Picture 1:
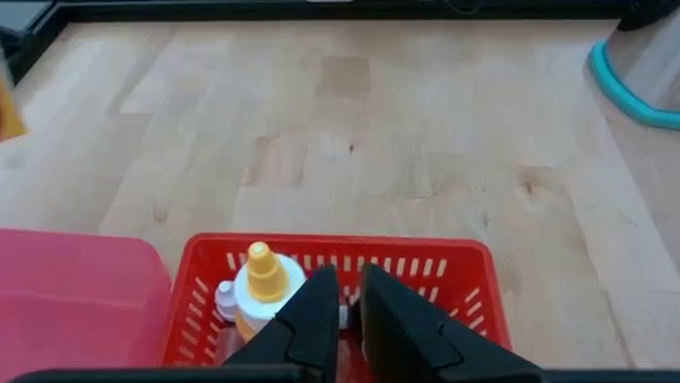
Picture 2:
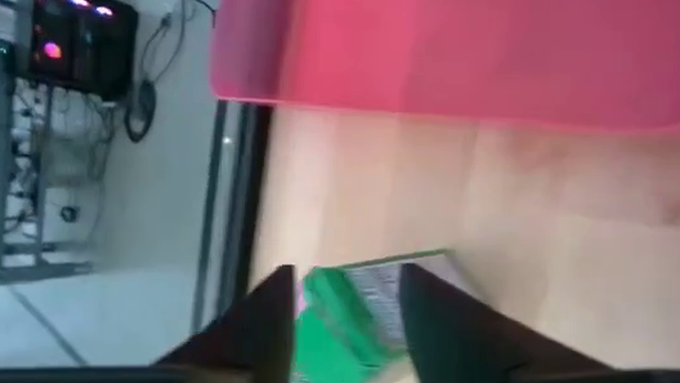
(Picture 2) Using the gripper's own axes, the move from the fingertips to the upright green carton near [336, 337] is 0.000 m left, 0.032 m down and 0.017 m forward.
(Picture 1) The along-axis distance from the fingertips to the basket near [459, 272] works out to 0.093 m.
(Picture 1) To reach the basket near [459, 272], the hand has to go right.
